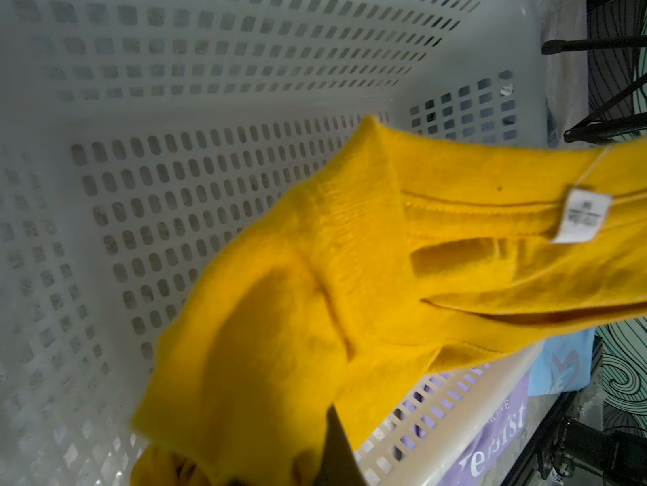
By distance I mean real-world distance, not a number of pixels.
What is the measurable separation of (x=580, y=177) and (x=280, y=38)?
0.143 meters

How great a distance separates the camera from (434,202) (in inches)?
3.85

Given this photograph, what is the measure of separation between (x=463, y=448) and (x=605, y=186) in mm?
153

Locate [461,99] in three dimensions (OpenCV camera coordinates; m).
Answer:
(0.117, -0.115, 0.247)

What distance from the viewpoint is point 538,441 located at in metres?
0.529

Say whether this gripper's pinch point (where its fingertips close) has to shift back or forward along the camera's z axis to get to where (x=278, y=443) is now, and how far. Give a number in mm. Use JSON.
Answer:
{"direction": "back", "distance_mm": 26}

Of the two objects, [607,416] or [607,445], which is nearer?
[607,445]

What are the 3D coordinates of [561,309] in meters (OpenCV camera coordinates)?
(0.101, 0.027, 0.127)

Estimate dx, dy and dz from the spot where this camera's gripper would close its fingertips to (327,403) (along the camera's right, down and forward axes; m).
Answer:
(0.010, -0.007, -0.014)

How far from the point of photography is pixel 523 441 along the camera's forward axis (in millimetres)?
499

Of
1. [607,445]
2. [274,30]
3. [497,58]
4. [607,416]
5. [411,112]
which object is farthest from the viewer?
[607,416]

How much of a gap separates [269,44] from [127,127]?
91 millimetres

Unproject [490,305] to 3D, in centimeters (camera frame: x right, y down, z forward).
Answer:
(7.0, 2.5, 12.3)

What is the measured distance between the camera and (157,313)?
0.528 feet

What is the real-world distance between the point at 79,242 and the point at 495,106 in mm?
305

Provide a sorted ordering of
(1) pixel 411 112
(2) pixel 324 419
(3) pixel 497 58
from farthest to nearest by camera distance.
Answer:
1. (1) pixel 411 112
2. (3) pixel 497 58
3. (2) pixel 324 419

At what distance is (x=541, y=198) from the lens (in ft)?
0.351

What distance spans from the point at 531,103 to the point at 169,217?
0.896 ft

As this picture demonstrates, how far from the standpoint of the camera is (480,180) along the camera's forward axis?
0.101 metres

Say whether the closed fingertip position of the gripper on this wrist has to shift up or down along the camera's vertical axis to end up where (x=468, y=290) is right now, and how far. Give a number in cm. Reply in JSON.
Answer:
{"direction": "up", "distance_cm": 3.3}

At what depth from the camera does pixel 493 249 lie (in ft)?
0.347

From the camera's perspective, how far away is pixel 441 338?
0.124 meters

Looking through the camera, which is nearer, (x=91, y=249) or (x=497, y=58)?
(x=91, y=249)

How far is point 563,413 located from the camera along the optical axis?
572 millimetres

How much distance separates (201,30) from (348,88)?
0.137 m

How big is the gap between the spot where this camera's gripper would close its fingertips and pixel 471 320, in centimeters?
8.3

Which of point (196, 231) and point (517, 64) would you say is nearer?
point (196, 231)
